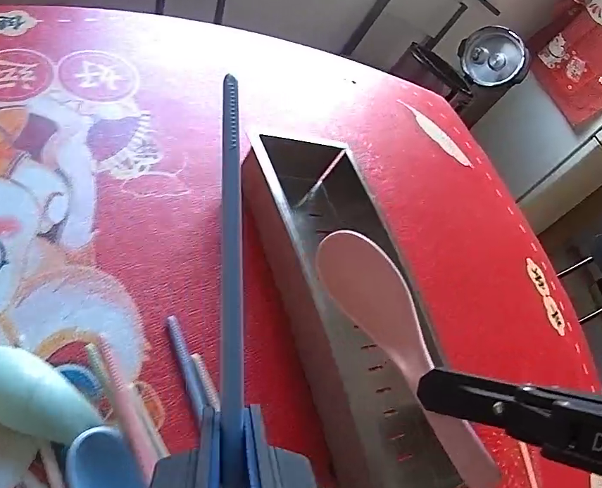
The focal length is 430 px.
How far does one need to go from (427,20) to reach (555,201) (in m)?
0.98

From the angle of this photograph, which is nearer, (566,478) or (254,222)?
(254,222)

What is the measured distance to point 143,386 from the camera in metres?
0.20

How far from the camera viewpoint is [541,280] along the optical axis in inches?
21.75

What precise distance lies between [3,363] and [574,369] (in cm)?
61.5

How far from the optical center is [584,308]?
2737 millimetres

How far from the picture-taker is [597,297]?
9.464 ft

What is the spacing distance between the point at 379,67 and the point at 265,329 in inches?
63.34

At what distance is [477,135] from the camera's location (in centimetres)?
192.5

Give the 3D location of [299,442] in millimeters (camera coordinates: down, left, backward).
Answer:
(112, -2, -230)

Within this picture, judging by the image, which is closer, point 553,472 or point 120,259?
point 120,259

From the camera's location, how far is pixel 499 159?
1838 mm

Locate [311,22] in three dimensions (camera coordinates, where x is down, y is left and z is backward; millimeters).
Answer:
(-759, -63, -1347)

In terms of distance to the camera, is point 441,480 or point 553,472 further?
point 553,472

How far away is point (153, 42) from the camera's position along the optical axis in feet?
1.29

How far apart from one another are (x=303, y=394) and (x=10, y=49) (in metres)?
0.37

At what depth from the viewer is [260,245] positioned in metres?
0.30

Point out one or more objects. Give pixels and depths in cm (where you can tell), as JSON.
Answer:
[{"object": "green spoon", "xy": [24, 399], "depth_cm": 15.2}, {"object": "tray", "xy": [358, 380]}, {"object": "blue chopstick", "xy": [231, 258], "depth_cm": 12.3}, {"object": "light blue spoon", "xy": [101, 476], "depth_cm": 14.7}]
